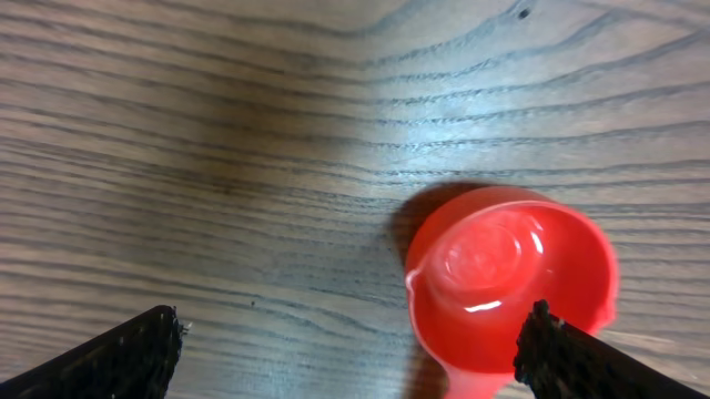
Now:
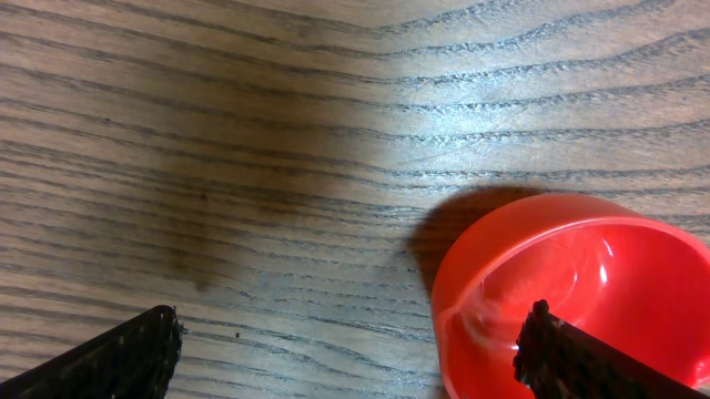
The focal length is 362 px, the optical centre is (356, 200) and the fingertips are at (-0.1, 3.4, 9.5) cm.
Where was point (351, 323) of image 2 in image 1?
[344, 293]
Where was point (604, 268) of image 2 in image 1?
[538, 245]
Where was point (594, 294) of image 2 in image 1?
[532, 266]
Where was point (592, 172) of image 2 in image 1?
[530, 171]
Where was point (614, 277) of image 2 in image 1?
[545, 252]
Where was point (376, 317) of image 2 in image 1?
[363, 288]
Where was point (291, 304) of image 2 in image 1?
[295, 277]
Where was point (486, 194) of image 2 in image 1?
[447, 189]
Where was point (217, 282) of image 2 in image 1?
[237, 260]
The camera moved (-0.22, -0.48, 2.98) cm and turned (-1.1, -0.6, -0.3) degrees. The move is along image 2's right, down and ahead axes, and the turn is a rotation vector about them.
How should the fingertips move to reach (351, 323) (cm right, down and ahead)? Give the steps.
Match in image 1: (344, 293)
Lens distortion: small
With the camera's turn undone = (344, 293) rotated by (1.1, 0.6, 0.3) degrees = (347, 286)
Shift in y = 286 - 323 = -37 px
Pixels from centre = 286 - 200 = 86 px
Depth = (focal length * move down - pixels from centre * move ahead) / shift = (362 * (-0.48) - 86 * 2.98) / (-37) = (-173.76 - 256.28) / (-37) = -430.04 / (-37) = 11.6 cm
Right of the camera = (x - centre x) * depth / focal length = (351 - 356) * 11.6 / 362 = -0.2 cm
Down from the camera = (y - centre y) * depth / focal length = (323 - 200) * 11.6 / 362 = 3.9 cm
Offset = (right, down, depth) - fingertips = (-0.2, 3.9, 11.6) - (-0.1, 3.4, 9.5) = (-0.1, 0.5, 2.1) cm
Is that point where the fingertips would close? no
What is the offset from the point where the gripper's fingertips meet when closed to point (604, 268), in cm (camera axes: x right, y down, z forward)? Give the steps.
Match in image 1: (538, 245)
Lens distortion: small
With the camera's turn undone = (538, 245) rotated by (1.1, 0.6, 0.3) degrees = (542, 239)
Shift in x = 542 - 604 = -62 px
Pixels from centre = 542 - 356 = 186 px
Depth = (focal length * move right - pixels from centre * move ahead) / shift = (362 * (-0.22) - 186 * 2.98) / (-62) = (-79.64 - 554.28) / (-62) = -633.92 / (-62) = 10.2 cm
Right of the camera = (x - centre x) * depth / focal length = (604 - 356) * 10.2 / 362 = 7.0 cm
Down from the camera = (y - centre y) * depth / focal length = (268 - 200) * 10.2 / 362 = 1.9 cm
Offset = (right, down, depth) - fingertips = (7.0, 1.9, 10.2) - (-0.1, 3.4, 9.5) = (7.1, -1.5, 0.7) cm
Is that point where the fingertips would close? no
